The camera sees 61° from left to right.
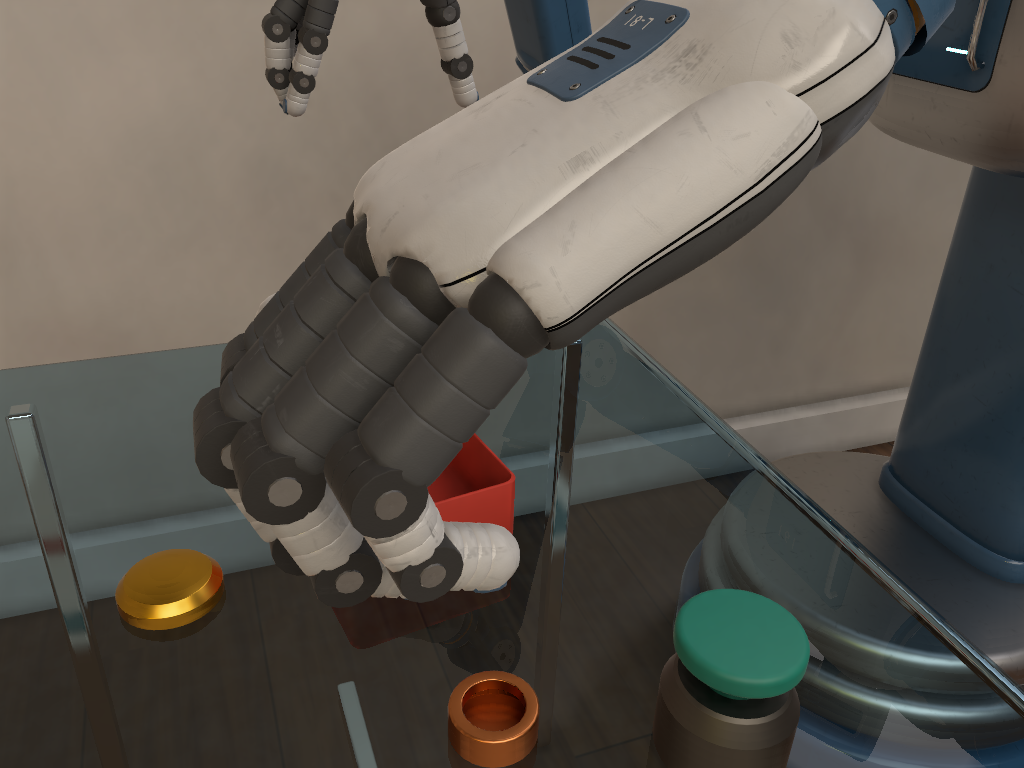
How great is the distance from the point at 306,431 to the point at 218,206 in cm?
129.4

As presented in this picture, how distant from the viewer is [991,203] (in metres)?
1.19

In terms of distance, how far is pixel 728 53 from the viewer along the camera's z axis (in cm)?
21.2

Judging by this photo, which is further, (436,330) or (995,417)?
(995,417)

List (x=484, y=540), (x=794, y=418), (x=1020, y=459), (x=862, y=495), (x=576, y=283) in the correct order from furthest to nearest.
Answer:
1. (x=794, y=418)
2. (x=862, y=495)
3. (x=1020, y=459)
4. (x=484, y=540)
5. (x=576, y=283)

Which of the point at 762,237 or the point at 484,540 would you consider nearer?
the point at 484,540

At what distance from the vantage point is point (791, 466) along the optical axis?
1525 millimetres

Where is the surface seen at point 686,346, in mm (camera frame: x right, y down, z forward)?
(375, -81, 1882)

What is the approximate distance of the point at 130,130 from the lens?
1311mm

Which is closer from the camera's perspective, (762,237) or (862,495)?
(862,495)

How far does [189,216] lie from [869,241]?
1407 mm

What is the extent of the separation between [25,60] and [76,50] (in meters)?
0.07

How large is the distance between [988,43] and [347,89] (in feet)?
2.98

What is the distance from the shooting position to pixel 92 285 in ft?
4.57

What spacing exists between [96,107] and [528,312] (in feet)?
4.28

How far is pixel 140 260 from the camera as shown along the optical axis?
4.600 feet

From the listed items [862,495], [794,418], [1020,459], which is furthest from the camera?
[794,418]

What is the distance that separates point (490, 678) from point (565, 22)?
2.328 ft

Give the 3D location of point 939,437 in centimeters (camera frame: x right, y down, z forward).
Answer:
(65.0, 8.1, 133.1)

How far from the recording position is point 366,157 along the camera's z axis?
145.4 centimetres

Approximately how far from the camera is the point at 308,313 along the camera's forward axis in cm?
23.8

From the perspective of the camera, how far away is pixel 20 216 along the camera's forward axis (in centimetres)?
131.2

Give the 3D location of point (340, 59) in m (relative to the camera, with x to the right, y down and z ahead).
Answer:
(-0.268, -0.508, 1.369)
